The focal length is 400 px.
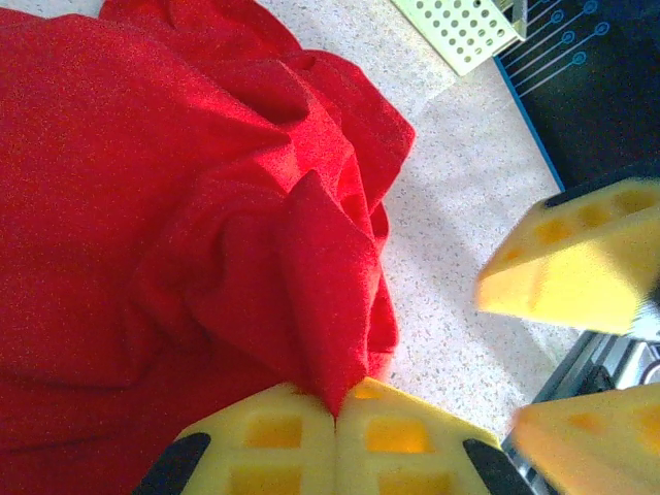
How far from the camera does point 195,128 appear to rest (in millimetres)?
162

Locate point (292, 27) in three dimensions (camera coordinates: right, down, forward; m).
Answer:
(-0.033, -0.191, 0.348)

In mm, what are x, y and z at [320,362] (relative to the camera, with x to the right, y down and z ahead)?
(-2, 22, 78)

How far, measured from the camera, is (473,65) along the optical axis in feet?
1.653

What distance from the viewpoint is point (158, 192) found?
157 millimetres

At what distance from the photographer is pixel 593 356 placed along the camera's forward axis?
480 mm

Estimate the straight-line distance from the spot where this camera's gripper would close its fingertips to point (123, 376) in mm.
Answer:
86

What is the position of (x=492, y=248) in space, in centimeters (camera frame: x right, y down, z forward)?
(17.2, 0.1, 42.4)

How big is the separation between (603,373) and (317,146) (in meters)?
0.462

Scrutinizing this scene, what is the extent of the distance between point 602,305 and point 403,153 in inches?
9.87

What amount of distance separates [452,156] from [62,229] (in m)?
0.389

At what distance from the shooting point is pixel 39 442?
5.05 inches

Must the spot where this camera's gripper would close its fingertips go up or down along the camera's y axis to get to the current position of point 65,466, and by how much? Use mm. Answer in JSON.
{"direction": "down", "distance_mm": 38}

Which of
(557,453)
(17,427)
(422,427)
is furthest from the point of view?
(17,427)

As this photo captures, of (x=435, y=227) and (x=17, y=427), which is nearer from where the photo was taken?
(x=17, y=427)

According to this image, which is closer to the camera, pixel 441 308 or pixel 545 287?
pixel 545 287

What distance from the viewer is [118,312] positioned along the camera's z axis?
14.2 cm

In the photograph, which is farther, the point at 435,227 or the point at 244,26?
the point at 435,227

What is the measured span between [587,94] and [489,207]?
0.319 m

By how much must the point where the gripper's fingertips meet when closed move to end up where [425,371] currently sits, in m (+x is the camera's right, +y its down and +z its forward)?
(0.070, 0.059, 0.207)

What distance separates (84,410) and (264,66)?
0.167 m

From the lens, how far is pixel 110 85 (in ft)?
0.479

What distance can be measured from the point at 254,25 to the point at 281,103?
15.3cm

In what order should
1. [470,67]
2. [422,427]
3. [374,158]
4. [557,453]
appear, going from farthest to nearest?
[470,67] → [374,158] → [557,453] → [422,427]

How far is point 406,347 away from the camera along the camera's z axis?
0.297 meters

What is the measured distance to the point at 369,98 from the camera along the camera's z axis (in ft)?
1.174

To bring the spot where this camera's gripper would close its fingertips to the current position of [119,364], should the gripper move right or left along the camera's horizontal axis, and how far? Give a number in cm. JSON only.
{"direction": "left", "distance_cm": 7.5}
